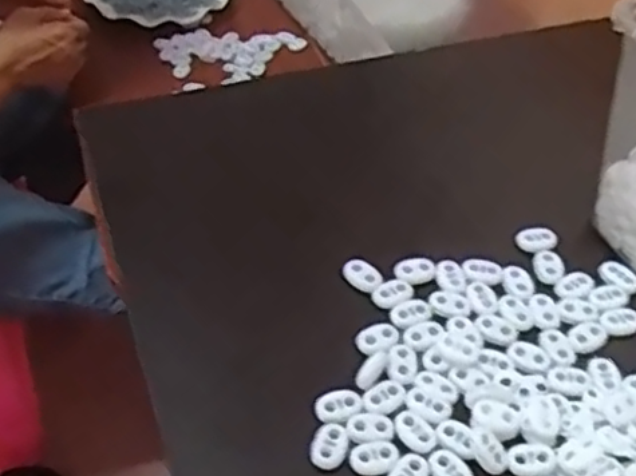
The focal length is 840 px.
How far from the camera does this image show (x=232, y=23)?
39.83 inches

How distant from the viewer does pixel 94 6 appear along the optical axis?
991 mm

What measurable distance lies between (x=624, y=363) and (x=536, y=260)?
76 millimetres

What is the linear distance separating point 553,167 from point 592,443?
0.353m

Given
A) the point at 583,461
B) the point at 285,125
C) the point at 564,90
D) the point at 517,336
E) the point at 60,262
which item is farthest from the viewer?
the point at 60,262

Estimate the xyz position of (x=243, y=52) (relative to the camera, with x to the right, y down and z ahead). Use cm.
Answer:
(-8.8, -21.8, 97.4)

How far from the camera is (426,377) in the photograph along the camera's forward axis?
1.395 feet

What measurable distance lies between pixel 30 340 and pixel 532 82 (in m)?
0.627

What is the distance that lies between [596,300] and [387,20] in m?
0.552

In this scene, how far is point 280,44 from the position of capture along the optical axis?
3.235 feet

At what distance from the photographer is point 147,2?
1015 mm

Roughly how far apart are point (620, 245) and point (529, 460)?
15.2 centimetres

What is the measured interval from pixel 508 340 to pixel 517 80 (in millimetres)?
306

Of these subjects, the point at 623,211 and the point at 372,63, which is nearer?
the point at 623,211

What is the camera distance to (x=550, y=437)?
0.403m

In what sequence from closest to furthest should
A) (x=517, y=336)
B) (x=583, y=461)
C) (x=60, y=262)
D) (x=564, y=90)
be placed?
(x=583, y=461) → (x=517, y=336) → (x=564, y=90) → (x=60, y=262)

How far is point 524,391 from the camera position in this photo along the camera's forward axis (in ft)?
1.383

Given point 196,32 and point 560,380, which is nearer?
point 560,380

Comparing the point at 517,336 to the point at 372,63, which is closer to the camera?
the point at 517,336

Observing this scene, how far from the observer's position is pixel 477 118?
0.684m

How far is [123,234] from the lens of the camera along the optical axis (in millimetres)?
602

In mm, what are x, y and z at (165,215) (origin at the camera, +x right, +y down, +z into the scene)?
(-111, -16, 612)

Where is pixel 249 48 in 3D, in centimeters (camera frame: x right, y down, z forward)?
(-8.0, -22.3, 97.7)
